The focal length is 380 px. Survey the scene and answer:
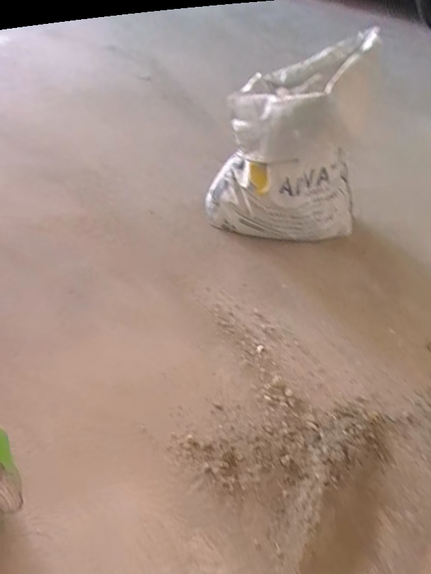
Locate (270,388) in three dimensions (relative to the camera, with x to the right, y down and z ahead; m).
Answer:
(0.091, 0.168, 0.636)

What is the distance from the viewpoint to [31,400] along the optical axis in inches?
24.11

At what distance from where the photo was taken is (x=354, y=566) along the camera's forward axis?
48.6 cm

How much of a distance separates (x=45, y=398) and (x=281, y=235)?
543 mm

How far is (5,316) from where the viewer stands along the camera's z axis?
71.4 cm

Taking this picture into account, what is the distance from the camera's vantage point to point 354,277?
0.813m

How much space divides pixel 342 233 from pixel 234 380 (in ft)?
1.474

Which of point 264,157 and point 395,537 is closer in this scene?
point 395,537

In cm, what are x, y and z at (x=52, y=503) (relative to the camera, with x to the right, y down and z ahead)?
(-22.1, 29.3, 51.8)

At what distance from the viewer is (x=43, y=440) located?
57.1cm

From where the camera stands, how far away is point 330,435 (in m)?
0.588

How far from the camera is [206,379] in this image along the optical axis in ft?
2.119

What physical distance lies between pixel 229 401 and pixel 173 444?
10.9 centimetres

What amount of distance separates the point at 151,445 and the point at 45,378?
21.8 cm

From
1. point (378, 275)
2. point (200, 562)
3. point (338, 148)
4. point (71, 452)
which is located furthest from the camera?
point (378, 275)

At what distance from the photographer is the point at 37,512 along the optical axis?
505mm

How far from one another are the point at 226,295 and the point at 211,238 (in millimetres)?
166

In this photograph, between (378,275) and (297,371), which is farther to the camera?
(378,275)

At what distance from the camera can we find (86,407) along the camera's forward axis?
610mm

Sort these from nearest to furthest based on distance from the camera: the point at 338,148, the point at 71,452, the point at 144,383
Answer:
the point at 71,452 < the point at 144,383 < the point at 338,148

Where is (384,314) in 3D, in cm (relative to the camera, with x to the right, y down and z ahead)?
(33.9, 5.5, 76.7)

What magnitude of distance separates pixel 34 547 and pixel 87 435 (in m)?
0.146

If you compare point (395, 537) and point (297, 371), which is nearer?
point (395, 537)
